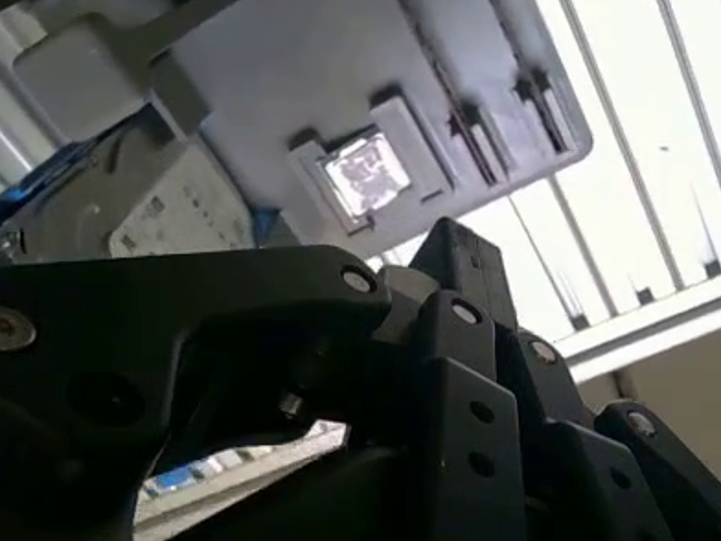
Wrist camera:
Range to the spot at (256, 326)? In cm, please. 9.7 cm
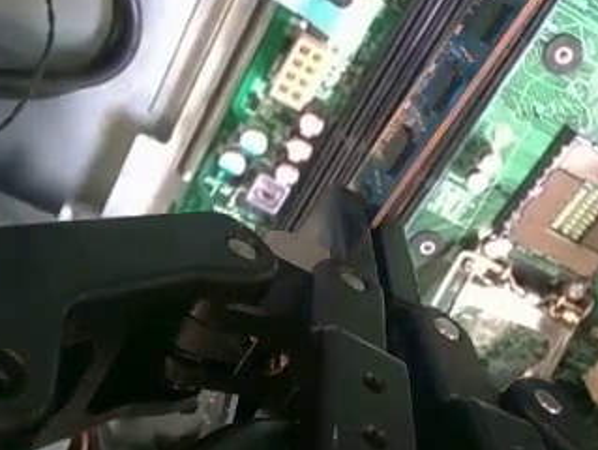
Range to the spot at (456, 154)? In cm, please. 23.5 cm
